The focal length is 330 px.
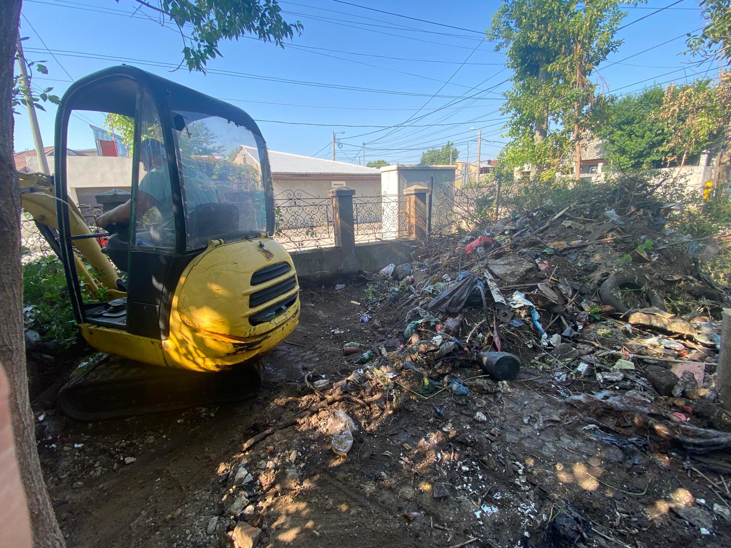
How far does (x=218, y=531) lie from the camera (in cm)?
193

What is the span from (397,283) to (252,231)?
4144mm

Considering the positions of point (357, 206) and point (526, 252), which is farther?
point (357, 206)

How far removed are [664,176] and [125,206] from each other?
28.9 ft

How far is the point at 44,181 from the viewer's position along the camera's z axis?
310 cm

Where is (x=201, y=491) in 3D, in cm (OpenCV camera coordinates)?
(-110, 146, 221)

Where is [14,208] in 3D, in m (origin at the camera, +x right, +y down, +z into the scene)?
(-1.26, -0.23, 1.18)

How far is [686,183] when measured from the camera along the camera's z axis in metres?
6.74

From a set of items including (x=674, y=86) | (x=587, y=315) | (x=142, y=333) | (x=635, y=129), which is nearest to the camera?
(x=142, y=333)

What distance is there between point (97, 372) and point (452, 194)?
420 inches

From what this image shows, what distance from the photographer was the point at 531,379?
11.1 feet

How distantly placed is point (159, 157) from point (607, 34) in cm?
1412

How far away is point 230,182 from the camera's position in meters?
2.83

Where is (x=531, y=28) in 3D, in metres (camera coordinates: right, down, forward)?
(5.74, -8.48, 11.38)

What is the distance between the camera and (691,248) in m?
5.06

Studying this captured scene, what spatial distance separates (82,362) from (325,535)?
9.64 ft

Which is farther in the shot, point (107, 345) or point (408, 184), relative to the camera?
point (408, 184)

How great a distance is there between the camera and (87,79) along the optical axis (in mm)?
2467

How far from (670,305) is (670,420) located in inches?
107

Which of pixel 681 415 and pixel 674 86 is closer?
pixel 681 415

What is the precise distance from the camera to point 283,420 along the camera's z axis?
9.27 feet

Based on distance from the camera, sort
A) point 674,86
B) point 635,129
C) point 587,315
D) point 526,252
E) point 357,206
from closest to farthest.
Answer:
point 587,315 < point 526,252 < point 357,206 < point 674,86 < point 635,129

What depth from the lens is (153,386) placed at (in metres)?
2.92
